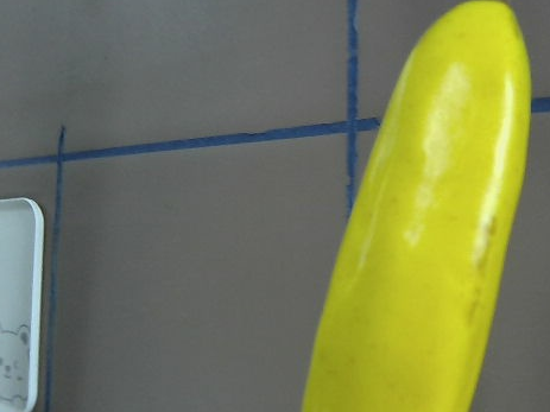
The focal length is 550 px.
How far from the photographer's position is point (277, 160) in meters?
0.49

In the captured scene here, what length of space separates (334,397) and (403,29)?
368 millimetres

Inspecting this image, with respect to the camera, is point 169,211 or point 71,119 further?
point 71,119

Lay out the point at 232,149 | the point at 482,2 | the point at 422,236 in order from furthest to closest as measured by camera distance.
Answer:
the point at 232,149 > the point at 482,2 > the point at 422,236

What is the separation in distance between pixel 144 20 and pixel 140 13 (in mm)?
11

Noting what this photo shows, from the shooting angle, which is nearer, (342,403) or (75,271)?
(342,403)

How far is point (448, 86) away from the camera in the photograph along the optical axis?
126 millimetres

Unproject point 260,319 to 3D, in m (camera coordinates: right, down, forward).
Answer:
(-0.012, 0.101, 0.486)

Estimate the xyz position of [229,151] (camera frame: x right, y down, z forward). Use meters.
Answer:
(-0.042, -0.052, 0.523)

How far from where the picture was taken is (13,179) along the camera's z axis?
2.433 feet

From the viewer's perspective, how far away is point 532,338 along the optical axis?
1.157ft

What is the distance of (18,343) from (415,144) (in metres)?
0.70

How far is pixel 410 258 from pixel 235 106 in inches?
16.80

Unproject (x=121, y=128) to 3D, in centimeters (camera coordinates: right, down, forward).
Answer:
(-16.8, -8.5, 62.0)

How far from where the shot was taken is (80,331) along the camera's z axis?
0.64 meters

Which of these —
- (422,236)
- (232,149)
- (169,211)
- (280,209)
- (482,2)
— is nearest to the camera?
(422,236)

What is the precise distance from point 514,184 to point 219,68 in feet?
1.48

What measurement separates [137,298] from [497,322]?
367 mm

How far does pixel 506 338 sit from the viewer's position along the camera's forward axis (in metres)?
0.36

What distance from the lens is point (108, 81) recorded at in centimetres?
64.1

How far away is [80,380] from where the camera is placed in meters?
0.63

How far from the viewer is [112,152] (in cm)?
62.7

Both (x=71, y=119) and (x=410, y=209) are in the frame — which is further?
(x=71, y=119)
